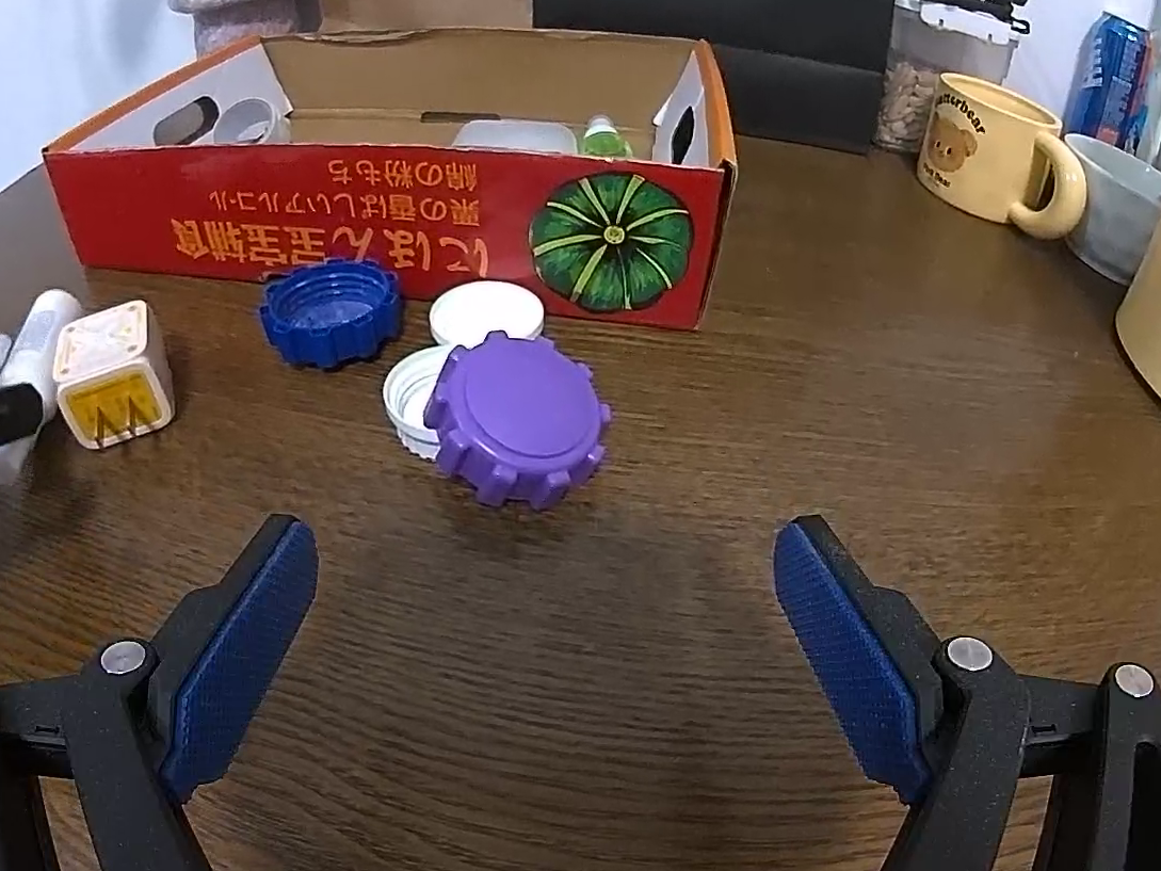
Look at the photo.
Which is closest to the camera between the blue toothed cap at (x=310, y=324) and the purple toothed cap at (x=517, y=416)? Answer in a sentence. The purple toothed cap is closer to the camera.
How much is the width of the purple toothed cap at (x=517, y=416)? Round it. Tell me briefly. About 5 cm, judging by the image.
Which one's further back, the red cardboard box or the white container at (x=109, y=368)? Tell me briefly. The red cardboard box.
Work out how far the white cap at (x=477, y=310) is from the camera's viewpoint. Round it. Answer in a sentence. It's about 23 cm away.
